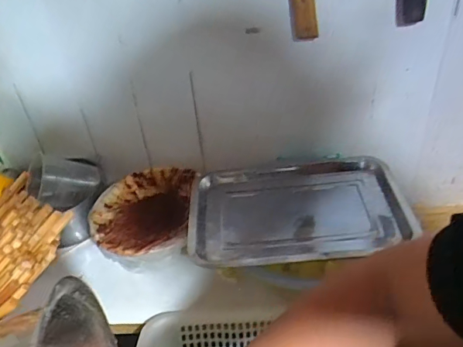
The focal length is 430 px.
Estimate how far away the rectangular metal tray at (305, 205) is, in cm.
63.4
